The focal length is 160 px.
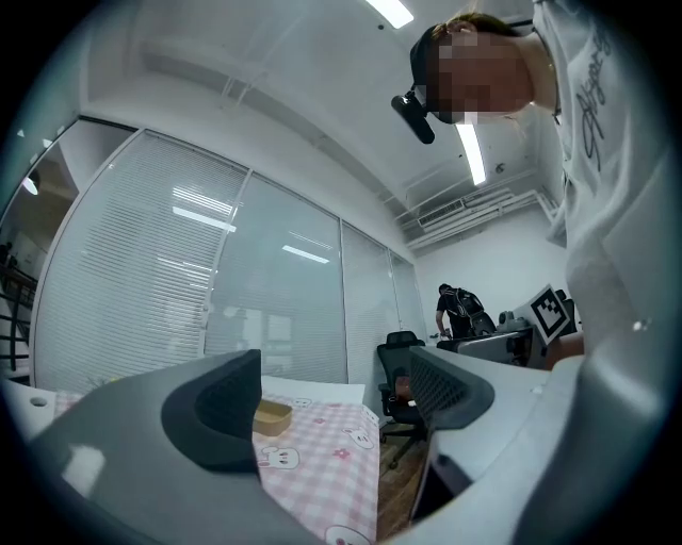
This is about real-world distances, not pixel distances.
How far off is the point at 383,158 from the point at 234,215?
2298 mm

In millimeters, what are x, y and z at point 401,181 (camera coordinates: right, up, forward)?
(1100, 1612, 2563)

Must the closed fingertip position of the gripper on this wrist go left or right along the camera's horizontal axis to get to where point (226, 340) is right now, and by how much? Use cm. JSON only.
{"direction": "left", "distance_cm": 64.8}

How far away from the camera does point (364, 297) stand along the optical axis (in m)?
1.757

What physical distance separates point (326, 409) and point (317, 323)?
80.0 cm

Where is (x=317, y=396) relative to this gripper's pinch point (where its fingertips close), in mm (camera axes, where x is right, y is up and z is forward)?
(-100, -456, 443)

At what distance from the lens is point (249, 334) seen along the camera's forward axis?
0.864m

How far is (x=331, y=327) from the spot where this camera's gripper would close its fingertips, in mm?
1281

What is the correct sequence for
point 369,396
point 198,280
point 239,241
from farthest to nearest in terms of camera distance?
point 369,396 → point 239,241 → point 198,280

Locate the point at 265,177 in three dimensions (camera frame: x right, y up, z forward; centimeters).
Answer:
(-67.5, 86.3, 127.7)

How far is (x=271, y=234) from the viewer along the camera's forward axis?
118.5cm

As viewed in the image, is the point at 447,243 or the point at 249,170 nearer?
the point at 249,170

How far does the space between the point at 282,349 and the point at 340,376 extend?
1.871ft

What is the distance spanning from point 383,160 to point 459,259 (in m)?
2.397

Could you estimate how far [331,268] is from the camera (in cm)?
153.6

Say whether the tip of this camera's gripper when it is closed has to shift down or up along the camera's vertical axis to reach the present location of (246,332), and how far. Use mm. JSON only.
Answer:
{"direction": "down", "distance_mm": 317}

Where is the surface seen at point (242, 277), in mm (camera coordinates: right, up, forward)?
(-623, -39, 941)

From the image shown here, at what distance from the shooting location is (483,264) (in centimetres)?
248.0

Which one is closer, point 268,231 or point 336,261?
point 268,231

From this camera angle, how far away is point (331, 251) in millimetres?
1612

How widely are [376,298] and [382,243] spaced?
0.979m

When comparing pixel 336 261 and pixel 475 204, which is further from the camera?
pixel 475 204

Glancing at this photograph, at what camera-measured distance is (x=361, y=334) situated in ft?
5.036

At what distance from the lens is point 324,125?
162.8 cm

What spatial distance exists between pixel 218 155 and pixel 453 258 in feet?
12.902

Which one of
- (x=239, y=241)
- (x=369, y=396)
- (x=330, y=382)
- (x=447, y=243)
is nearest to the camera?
(x=239, y=241)

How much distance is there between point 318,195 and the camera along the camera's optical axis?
173.2 centimetres
